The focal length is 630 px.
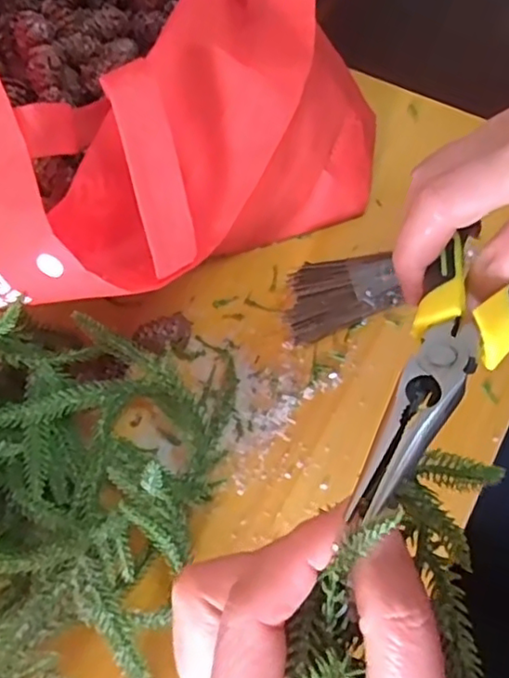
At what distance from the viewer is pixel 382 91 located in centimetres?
48.6

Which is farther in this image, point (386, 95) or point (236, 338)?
point (386, 95)

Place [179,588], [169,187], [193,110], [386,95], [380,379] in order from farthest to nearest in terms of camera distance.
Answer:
[386,95] > [380,379] > [193,110] > [169,187] > [179,588]

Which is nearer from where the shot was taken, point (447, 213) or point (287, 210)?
point (447, 213)

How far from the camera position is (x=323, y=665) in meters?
0.175

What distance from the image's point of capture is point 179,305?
16.92 inches

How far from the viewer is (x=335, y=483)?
370 mm

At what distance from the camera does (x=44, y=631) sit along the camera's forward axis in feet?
1.084

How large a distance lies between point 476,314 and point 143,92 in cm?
18.0

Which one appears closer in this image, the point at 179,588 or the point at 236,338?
the point at 179,588

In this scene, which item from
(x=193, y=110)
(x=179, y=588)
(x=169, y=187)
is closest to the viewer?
(x=179, y=588)

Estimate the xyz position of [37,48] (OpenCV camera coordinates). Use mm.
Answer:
(-135, -183, 389)

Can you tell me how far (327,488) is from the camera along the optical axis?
1.210 feet

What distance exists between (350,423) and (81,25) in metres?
0.326

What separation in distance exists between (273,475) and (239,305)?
11.5 centimetres

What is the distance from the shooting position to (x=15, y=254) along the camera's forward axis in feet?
0.951

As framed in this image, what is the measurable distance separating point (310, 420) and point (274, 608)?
222mm

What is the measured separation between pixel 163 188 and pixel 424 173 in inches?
5.04

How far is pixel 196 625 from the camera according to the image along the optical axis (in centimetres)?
18.1

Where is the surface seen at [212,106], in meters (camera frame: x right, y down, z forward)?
(-0.022, -0.125, 0.325)

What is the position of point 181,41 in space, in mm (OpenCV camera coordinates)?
(-37, -153, 311)

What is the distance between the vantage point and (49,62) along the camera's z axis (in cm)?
39.2

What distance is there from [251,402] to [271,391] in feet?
0.047
